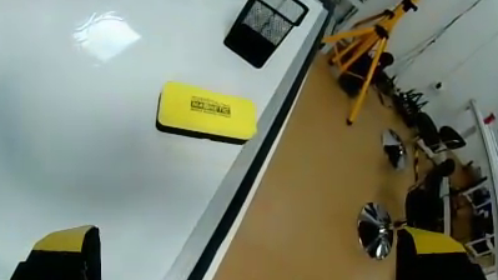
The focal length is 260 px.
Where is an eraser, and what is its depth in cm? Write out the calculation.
Position in the image: (205, 113)
Edge pixels: (159, 104), (256, 122)
Apparent span = sqrt((256 - 159)**2 + (122 - 104)**2) = 99 px
Actual span ~ 10.9 cm
Distance from the camera = focal length * actual span / apparent span = 260 * 10.9 / 99 = 28.6 cm
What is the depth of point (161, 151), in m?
0.26
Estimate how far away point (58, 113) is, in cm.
22.1
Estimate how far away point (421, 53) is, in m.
2.12
